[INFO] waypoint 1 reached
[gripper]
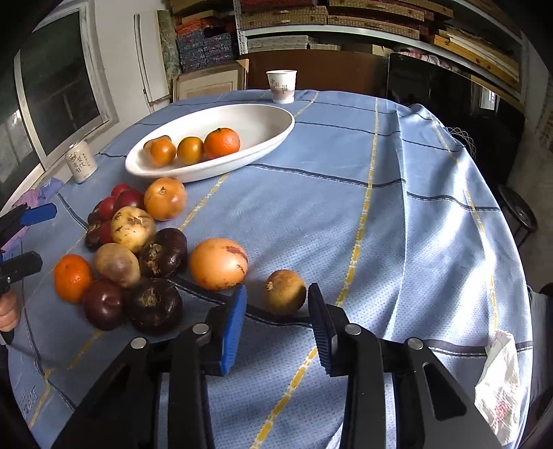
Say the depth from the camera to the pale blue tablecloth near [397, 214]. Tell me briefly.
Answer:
About 17.0 centimetres.
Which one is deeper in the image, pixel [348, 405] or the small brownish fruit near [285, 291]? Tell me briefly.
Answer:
Farther: the small brownish fruit near [285, 291]
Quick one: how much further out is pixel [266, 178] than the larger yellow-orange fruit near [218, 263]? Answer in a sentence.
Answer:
Depth difference is 9.9 centimetres.
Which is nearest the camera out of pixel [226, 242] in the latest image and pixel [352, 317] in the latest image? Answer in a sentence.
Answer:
Pixel [352, 317] in the latest image is closer to the camera.
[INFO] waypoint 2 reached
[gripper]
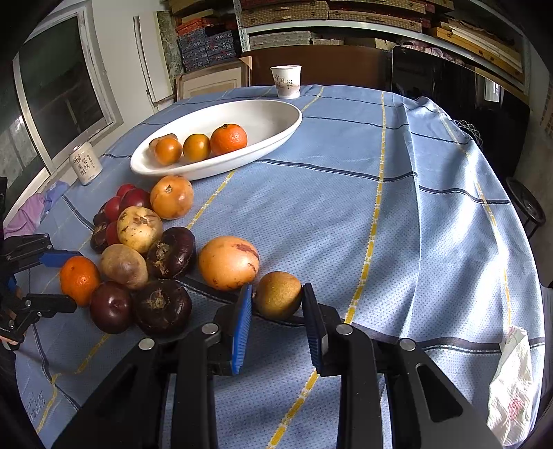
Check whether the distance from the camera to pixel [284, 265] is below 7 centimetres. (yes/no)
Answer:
No
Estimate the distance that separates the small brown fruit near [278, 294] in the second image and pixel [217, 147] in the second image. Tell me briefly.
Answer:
approx 18.8 centimetres
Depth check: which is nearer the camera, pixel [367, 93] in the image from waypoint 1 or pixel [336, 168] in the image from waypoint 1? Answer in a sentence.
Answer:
The closer one is pixel [336, 168] in the image from waypoint 1.
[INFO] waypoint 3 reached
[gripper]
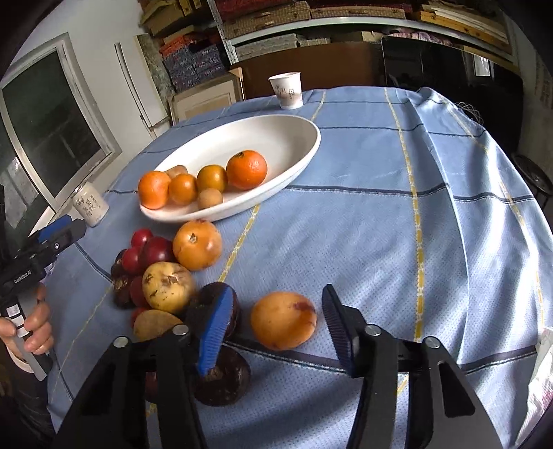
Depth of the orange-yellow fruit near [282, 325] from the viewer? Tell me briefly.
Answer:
Looks like 11.4 centimetres.
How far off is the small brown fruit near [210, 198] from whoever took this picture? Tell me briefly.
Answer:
Somewhere near 20.2 centimetres.
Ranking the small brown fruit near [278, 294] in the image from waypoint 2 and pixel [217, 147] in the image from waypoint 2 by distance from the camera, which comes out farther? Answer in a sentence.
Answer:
Pixel [217, 147] in the image from waypoint 2 is the more distant one.
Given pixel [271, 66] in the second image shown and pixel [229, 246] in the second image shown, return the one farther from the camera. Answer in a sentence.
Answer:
Pixel [271, 66] in the second image shown lies farther out.
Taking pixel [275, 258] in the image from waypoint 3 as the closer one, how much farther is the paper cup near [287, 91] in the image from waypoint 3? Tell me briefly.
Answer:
By about 21.6 centimetres.
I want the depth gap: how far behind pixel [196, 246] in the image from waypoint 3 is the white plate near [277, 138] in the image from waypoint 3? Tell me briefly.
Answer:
Roughly 14.3 centimetres.
